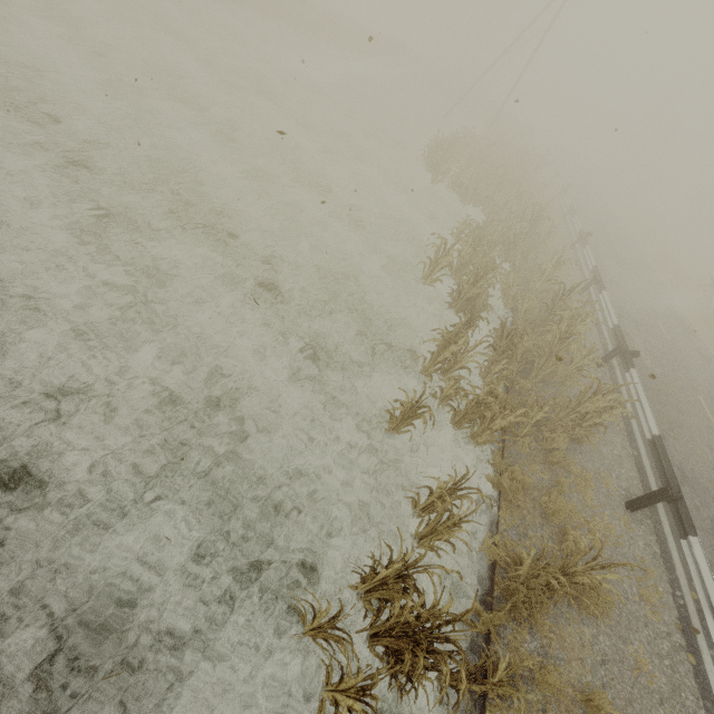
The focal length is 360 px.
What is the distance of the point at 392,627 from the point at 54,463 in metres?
4.49

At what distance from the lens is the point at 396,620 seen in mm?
3805

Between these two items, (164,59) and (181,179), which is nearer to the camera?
(181,179)

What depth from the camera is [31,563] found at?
12.3 ft

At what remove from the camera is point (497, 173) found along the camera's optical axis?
18.0 meters

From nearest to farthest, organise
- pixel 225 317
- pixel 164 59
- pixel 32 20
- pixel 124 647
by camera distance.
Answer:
pixel 124 647
pixel 225 317
pixel 32 20
pixel 164 59

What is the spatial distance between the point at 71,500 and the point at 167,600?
5.40 feet

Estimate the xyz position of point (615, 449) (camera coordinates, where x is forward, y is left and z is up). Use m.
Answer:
(8.77, -6.34, -2.26)

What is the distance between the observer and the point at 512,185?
61.2ft

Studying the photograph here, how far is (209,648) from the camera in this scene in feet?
12.9

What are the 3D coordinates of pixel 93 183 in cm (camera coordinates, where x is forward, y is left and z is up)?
(791, 585, 384)

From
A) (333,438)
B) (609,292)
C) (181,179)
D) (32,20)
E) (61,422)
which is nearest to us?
(61,422)

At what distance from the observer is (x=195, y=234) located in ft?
27.2

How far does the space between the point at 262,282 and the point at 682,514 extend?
965 cm

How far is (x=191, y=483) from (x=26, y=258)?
4.89m

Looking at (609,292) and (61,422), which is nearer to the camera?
(61,422)

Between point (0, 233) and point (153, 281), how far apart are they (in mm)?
2404

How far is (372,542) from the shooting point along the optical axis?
5426 millimetres

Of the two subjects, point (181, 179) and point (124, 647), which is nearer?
point (124, 647)

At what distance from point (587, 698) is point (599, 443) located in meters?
5.48

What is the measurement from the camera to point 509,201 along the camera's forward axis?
15.5 m

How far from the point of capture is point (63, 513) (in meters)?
4.13
